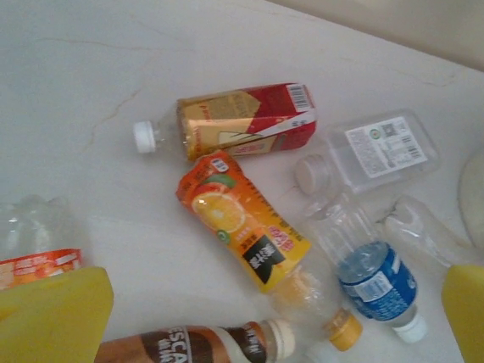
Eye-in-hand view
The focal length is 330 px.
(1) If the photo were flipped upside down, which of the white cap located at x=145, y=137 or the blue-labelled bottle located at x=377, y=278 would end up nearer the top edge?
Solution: the blue-labelled bottle
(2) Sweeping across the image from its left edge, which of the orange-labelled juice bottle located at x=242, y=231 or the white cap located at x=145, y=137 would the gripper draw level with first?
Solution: the white cap
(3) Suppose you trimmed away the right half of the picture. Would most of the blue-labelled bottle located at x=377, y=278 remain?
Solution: no
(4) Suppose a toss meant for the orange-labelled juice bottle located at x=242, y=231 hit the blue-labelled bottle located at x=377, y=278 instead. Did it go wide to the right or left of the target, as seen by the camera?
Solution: right
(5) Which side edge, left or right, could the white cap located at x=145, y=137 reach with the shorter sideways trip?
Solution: left
